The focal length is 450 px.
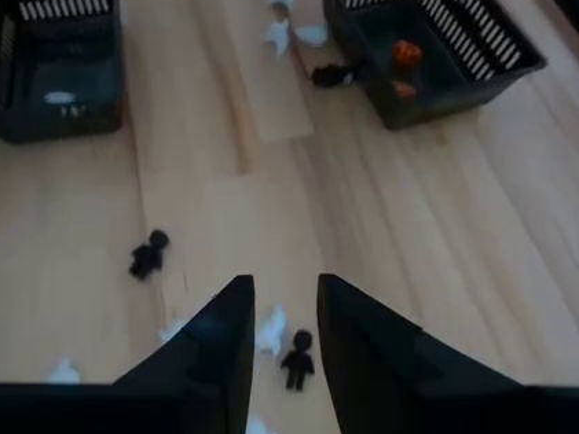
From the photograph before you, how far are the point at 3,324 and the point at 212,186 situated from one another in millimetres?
164

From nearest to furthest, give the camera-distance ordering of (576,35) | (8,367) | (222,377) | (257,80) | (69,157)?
(222,377) < (8,367) < (69,157) < (257,80) < (576,35)

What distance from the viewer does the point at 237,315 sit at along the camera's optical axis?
82 millimetres

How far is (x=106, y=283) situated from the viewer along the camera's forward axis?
0.283 metres

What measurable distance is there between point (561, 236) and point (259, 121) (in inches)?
9.04

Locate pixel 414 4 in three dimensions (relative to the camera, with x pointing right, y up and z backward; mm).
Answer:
(110, 189, -412)

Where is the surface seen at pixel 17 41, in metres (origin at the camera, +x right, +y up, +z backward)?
(-0.234, 0.151, -0.360)

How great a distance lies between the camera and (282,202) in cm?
32.1

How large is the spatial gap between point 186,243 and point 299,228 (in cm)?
7.8

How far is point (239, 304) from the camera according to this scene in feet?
0.286

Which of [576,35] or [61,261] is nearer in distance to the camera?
[61,261]

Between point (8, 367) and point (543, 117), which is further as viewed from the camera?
point (543, 117)

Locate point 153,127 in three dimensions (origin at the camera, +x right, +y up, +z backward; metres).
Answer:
(-0.106, 0.070, -0.339)

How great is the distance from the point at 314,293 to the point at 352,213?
0.066m

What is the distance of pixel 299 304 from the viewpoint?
11.43 inches

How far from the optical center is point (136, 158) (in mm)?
326

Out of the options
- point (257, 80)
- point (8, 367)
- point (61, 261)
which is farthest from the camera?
point (257, 80)

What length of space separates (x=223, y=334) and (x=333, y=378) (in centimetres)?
3.1

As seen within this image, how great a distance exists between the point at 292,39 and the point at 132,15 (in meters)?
0.145

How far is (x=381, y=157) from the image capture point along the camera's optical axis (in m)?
0.346

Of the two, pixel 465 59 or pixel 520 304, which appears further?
pixel 465 59

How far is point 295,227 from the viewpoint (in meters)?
0.314

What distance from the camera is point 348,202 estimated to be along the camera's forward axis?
1.071 ft
